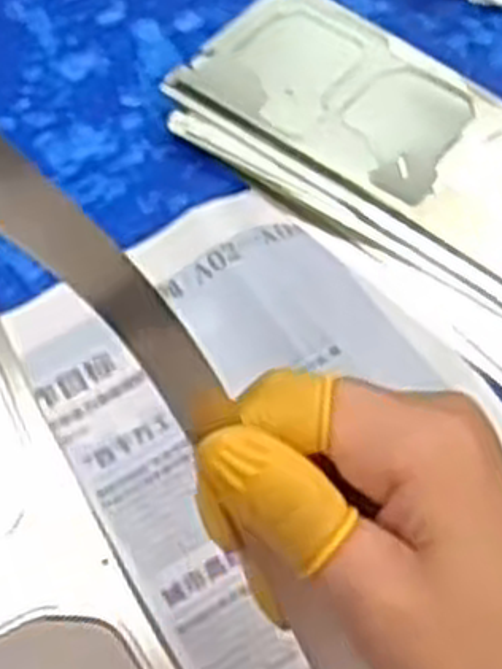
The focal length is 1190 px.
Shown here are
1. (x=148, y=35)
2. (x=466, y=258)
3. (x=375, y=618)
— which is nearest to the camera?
(x=375, y=618)

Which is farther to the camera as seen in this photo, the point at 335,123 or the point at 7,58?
the point at 7,58

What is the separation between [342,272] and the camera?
1.634ft

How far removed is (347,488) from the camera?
0.30 meters

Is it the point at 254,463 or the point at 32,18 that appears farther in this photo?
the point at 32,18

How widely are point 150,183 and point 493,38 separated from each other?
182 mm

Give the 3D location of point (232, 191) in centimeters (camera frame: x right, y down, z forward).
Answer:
(-0.8, -6.4, 53.0)

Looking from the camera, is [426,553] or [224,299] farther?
[224,299]

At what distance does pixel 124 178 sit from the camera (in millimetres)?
539

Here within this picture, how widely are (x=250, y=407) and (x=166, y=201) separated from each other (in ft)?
0.83

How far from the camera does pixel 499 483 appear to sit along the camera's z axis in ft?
0.96

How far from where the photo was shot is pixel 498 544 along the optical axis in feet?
0.94

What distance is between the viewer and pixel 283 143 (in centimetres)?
52.7

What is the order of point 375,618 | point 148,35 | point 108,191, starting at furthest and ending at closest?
1. point 148,35
2. point 108,191
3. point 375,618

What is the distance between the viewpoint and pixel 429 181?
1.650ft

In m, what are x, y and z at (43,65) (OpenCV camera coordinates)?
(-0.101, -0.131, 0.582)

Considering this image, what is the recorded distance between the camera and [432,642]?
0.937ft

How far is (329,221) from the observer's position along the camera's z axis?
510mm

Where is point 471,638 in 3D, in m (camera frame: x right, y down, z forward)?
(0.053, 0.072, 0.286)

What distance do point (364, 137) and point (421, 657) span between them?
11.22 inches

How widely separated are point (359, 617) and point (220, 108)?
307 mm

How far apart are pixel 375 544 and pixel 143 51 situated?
0.36 m
